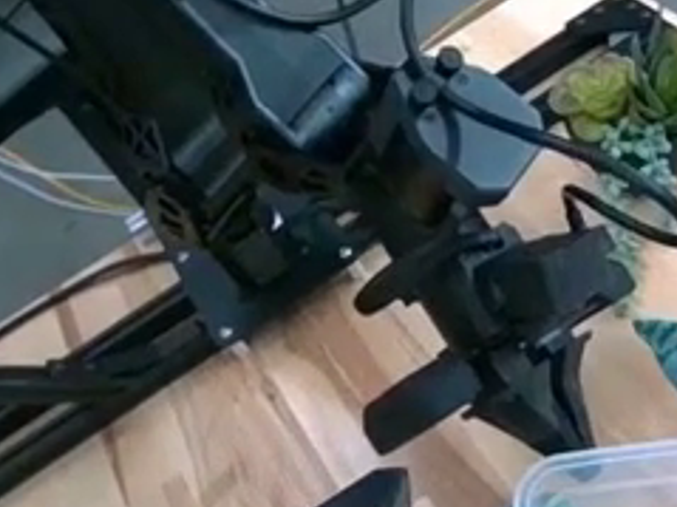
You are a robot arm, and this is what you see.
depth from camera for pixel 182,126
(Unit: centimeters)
56.8 centimeters from the camera.

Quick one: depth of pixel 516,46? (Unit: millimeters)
The camera is 833 millimeters from pixel 516,46.

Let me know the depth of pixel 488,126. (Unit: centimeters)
Approximately 43.7 centimeters.

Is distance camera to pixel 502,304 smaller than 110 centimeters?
Yes

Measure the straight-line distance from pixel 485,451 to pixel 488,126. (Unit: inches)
I get 9.0 inches.

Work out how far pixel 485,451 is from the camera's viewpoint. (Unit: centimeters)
It's roughly 56.7 centimeters from the lens.

